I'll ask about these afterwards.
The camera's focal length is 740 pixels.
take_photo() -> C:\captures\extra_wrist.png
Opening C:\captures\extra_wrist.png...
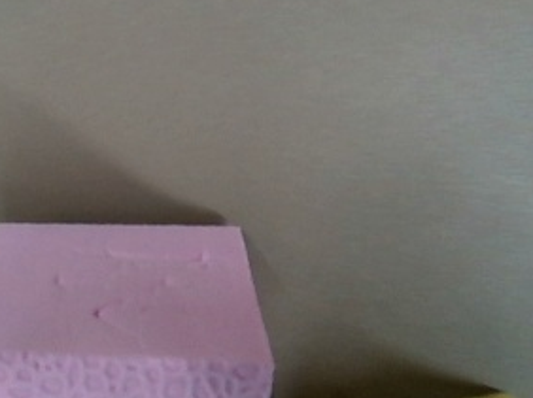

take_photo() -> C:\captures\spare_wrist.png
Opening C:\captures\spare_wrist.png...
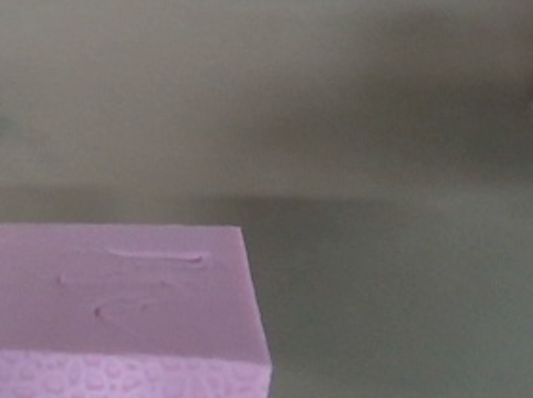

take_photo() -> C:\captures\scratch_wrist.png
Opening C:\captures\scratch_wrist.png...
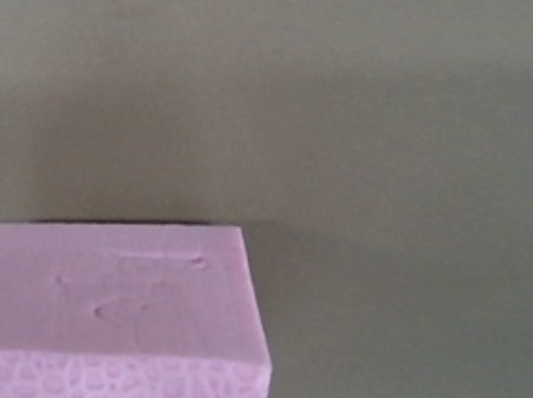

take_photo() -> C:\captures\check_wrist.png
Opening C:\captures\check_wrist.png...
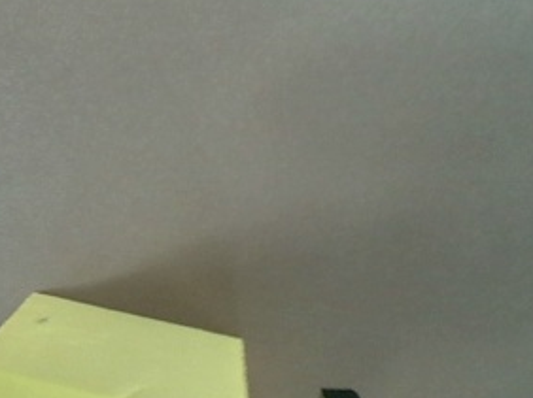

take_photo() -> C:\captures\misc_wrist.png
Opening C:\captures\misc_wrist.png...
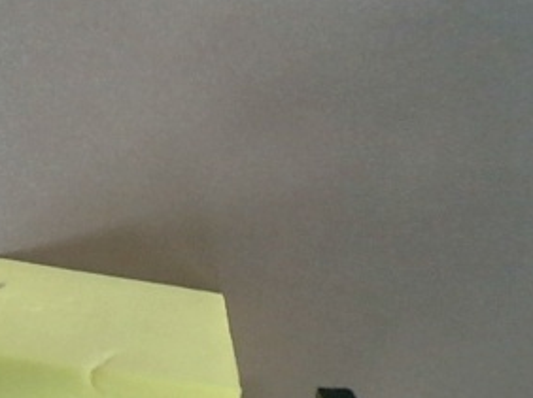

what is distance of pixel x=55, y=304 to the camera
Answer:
15.9 cm
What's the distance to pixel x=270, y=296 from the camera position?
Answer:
19.6 cm
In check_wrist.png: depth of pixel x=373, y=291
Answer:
21.7 cm
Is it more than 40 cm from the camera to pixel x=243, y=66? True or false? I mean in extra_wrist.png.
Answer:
false
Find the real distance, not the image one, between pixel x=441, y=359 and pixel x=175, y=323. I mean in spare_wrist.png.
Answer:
19.8 cm
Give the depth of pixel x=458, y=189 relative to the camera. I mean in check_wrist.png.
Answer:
21.4 cm
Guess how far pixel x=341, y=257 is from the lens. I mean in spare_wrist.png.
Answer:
28.4 cm
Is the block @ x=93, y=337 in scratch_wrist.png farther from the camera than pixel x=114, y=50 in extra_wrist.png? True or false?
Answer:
false
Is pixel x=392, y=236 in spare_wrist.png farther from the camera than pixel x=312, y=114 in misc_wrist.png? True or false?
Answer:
true
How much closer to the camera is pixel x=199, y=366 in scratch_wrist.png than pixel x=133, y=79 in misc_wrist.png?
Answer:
5.6 cm
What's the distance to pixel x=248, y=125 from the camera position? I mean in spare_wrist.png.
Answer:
26.0 cm
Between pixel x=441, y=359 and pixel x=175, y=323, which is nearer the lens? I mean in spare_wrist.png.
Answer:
pixel x=175, y=323
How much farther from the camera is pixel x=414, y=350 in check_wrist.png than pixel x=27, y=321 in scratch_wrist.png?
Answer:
8.9 cm
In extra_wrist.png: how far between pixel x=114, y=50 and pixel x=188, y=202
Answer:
4.1 cm
